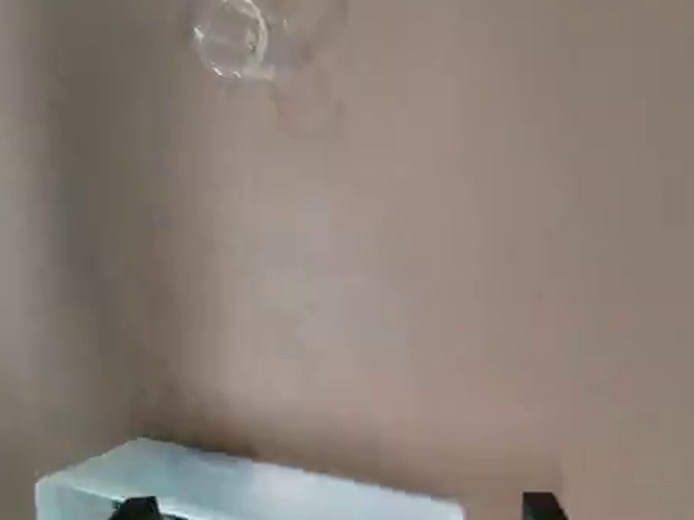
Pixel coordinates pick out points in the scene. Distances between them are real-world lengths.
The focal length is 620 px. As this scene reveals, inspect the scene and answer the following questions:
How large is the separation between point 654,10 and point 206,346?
1.329ft

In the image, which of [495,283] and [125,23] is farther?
[125,23]

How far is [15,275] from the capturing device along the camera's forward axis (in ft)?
1.933

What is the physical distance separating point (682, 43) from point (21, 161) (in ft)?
1.729

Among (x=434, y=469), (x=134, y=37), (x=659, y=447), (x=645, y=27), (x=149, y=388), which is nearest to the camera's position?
(x=645, y=27)

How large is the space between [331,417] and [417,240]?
6.31 inches

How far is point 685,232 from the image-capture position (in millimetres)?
369

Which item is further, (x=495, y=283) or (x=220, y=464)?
(x=220, y=464)

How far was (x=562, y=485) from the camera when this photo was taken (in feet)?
1.395

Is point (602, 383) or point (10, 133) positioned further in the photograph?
point (10, 133)

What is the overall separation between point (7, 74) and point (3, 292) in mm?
199

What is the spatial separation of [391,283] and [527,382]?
119 mm

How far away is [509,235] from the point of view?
41.0 cm

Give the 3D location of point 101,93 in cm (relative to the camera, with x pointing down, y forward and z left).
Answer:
(-13.5, 51.6, 19.9)

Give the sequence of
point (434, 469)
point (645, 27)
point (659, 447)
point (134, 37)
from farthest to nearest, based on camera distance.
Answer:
point (134, 37) > point (434, 469) > point (659, 447) > point (645, 27)

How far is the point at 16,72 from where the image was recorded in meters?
0.545

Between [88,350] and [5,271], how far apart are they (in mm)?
112

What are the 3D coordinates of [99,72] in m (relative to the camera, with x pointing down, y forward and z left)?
(-0.151, 0.513, 0.198)

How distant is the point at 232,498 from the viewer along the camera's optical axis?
453 mm

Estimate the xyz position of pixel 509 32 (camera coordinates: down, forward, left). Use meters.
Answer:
(-0.144, 0.389, -0.103)

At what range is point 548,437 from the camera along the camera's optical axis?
42.3 cm

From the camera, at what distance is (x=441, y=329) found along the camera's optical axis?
44.0 cm

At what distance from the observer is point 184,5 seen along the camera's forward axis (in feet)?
1.553
